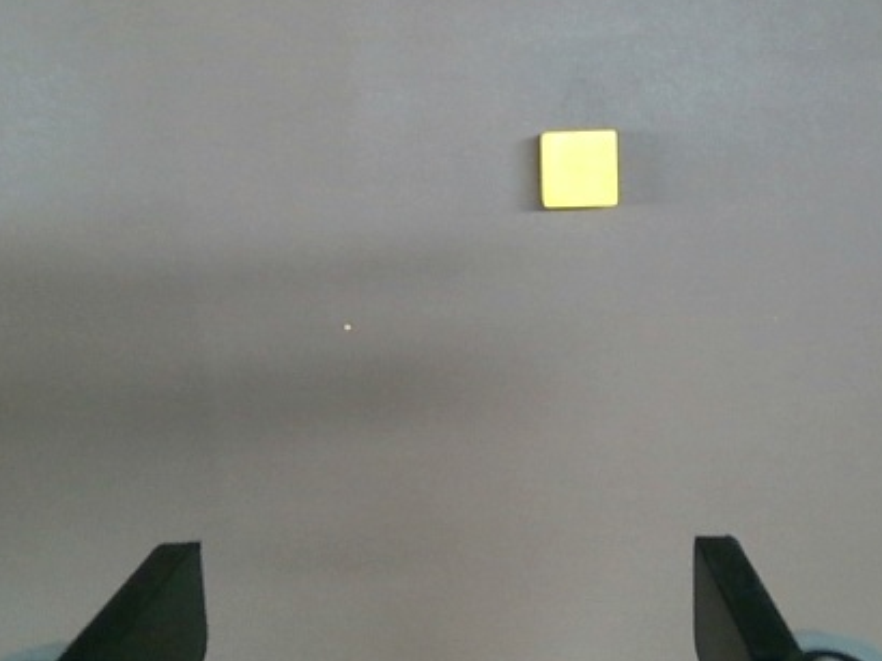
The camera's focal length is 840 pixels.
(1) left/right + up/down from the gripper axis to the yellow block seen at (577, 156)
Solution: Right by 6.3 cm and up by 7.7 cm.
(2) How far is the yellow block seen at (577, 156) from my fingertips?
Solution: Approx. 41.4 cm.
